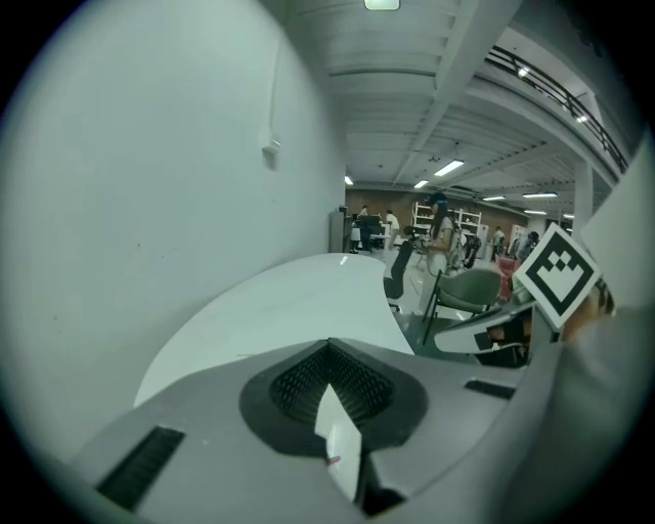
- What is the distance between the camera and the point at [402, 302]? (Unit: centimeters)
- approx. 216.9 cm
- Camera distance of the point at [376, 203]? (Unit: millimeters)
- approx. 4429 mm
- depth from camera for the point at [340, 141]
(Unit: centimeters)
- approx. 174.0 cm
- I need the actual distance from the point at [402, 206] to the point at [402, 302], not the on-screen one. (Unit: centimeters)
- approx. 337.8 cm
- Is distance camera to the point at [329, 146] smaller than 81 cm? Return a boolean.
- false
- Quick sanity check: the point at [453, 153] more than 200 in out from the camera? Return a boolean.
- false
